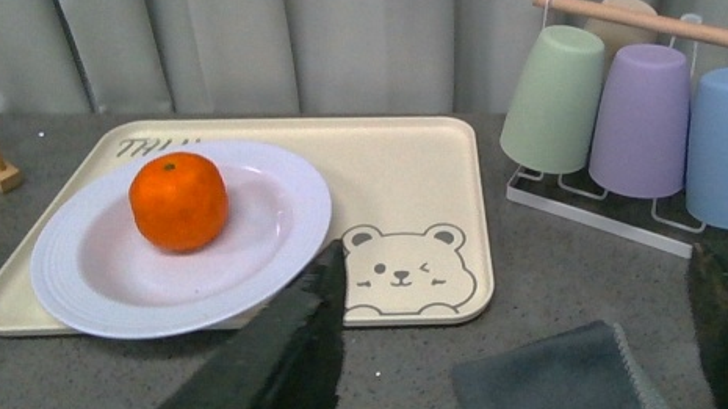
Query: how much do we shift the wrist sideways to center the fingers on the orange near (177,195)
Measure in m. Answer in a sentence.
Result: The horizontal offset in the image from the tool tip to the orange near (177,195) is 0.222 m to the left.
Query: In the direction the gripper is pointing, how far off is the orange near (177,195) (m)? Answer in a sentence.
Result: Along where the gripper points, the separation between its tips and the orange near (177,195) is 0.305 m.
